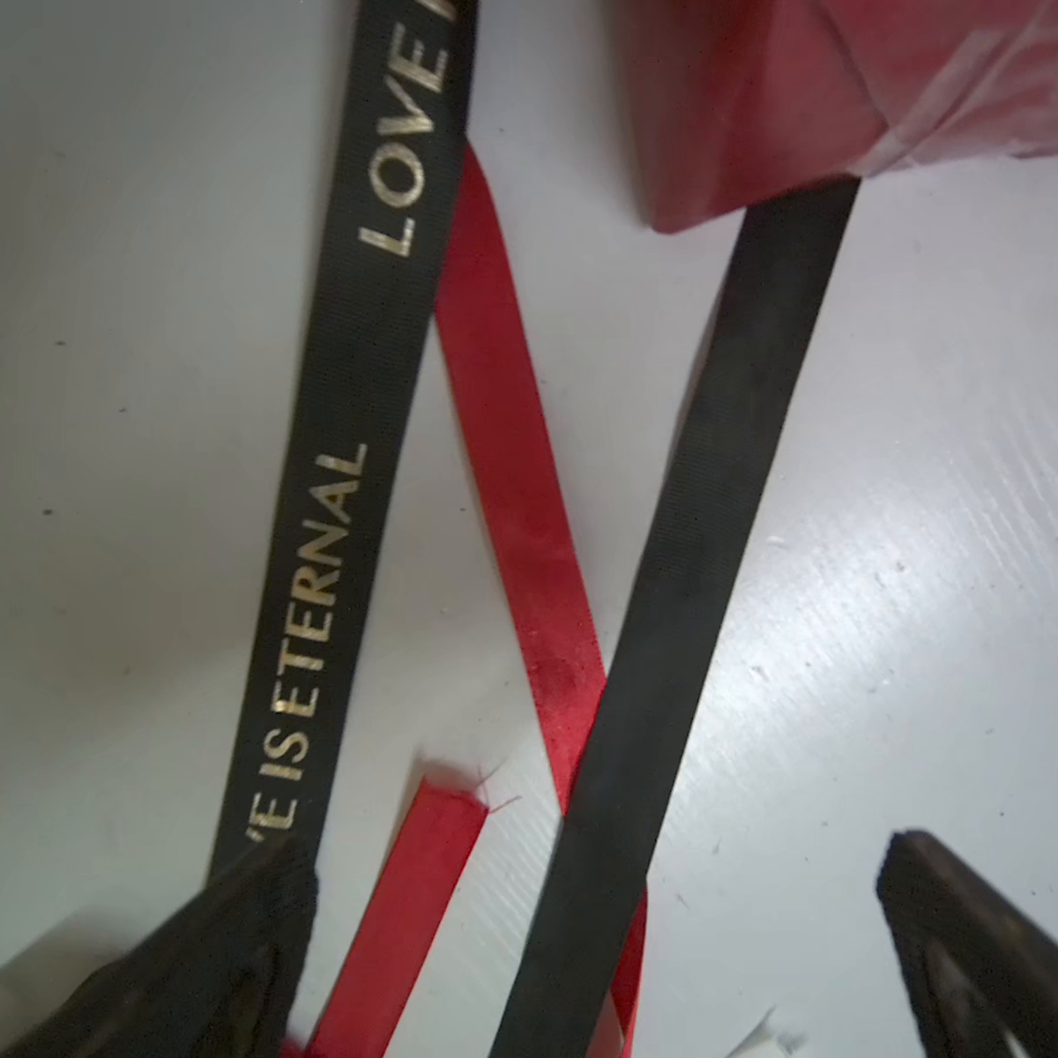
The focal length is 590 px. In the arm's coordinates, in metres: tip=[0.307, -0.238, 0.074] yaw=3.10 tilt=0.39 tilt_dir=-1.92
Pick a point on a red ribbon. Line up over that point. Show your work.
Red ribbon: at (493, 383)
Spot straight below the gripper: (573, 712)
Error right in the image ≈ -0.019 m
Error up in the image ≈ 0.078 m
Image right, in the arm's axes = (cos(yaw), sin(yaw)) = (cos(3.10), sin(3.10)) = (-0.999, 0.042)
Image up, in the arm's axes = (-sin(yaw), cos(yaw)) = (-0.042, -0.999)
Move = error right * image right + error up * image up = -0.019 * (-0.999, 0.042) + 0.078 * (-0.042, -0.999) = (0.016, -0.079) m
Goal = tip + move = (0.307, -0.238) + (0.016, -0.079) = (0.323, -0.317) m
Distance to move = sqrt(0.016^2 + (-0.079)^2) = 0.081 m
Lined up before the move (within 0.02 m)? 0.081 >= 0.02, so no
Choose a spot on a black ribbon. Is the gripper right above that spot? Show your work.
Black ribbon: at (411, 60)
Spot straight below the gripper: (573, 712)
Error right in the image ≈ -0.035 m
Error up in the image ≈ 0.141 m
Image right, in the arm's axes = (cos(yaw), sin(yaw)) = (cos(3.10), sin(3.10)) = (-0.999, 0.042)
Image up, in the arm's axes = (-sin(yaw), cos(yaw)) = (-0.042, -0.999)
Move = error right * image right + error up * image up = -0.035 * (-0.999, 0.042) + 0.141 * (-0.042, -0.999) = (0.029, -0.142) m
Goal = tip + move = (0.307, -0.238) + (0.029, -0.142) = (0.336, -0.380) m
Distance to move = sqrt(0.029^2 + (-0.142)^2) = 0.145 m
Lined up (within 0.02 m)? 0.145 >= 0.02, so no
